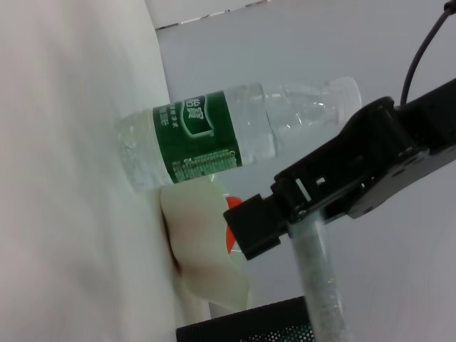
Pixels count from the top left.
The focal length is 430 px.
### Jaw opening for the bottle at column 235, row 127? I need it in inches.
2.3 inches

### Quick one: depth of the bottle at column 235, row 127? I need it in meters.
0.304 meters

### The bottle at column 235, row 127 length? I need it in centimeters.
17.6 centimeters

